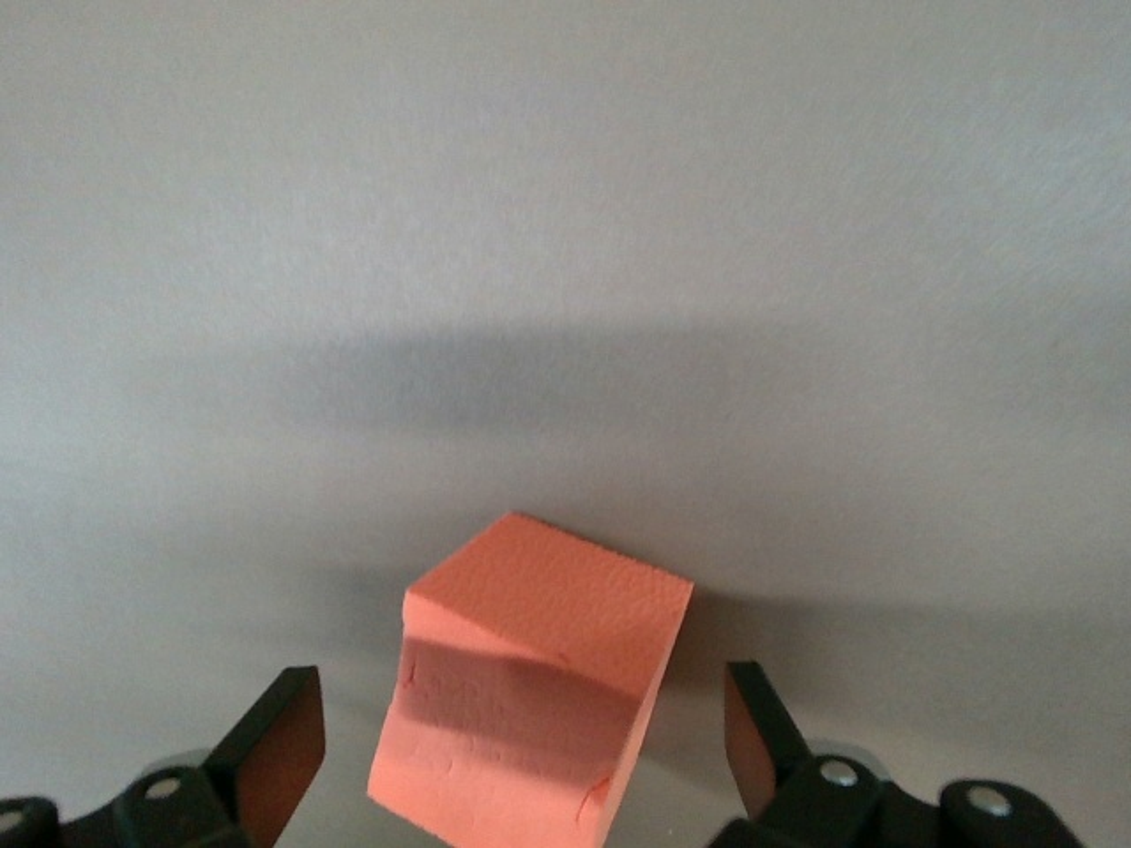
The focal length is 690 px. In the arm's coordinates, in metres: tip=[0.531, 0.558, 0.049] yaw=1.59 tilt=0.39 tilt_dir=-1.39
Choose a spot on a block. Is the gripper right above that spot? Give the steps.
Block: pixel (539, 635)
Going straight down, the gripper lands at: (524, 675)
Offset right in the image ≈ 0.006 m
Offset up in the image ≈ 0.013 m
Image right, in the arm's axes = (cos(yaw), sin(yaw)) = (cos(1.59), sin(1.59)) = (-0.019, 1.000)
Image up, in the arm's axes = (-sin(yaw), cos(yaw)) = (-1.000, -0.019)
Move = offset right · image right + offset up · image up = 0.006 · (-0.019, 1.000) + 0.013 · (-1.000, -0.019) = (-0.013, 0.006) m
Goal = tip + move = (0.531, 0.558) + (-0.013, 0.006) = (0.518, 0.564) m
Length of the move = √((-0.013)² + 0.006²) = 0.014 m
Lined up (within 0.02 m)? 0.014 < 0.02, so yes
